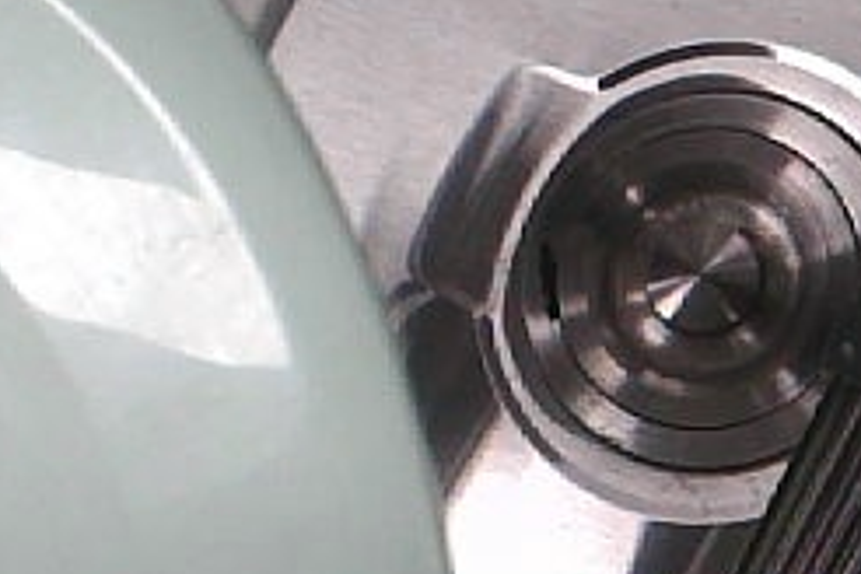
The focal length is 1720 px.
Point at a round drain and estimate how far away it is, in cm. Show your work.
Position in the image: (701, 236)
Endpoints: (591, 482), (790, 53)
Apparent size = √((790 - 591)² + (482 - 53)²) = 473 px
Physical size ≈ 13.7 cm
Distance = focal length · physical size / apparent size = 1720 · 13.7 / 473 = 49.8 cm
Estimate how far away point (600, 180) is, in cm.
51.4
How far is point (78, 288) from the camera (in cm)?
14.6
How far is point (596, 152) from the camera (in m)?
0.516
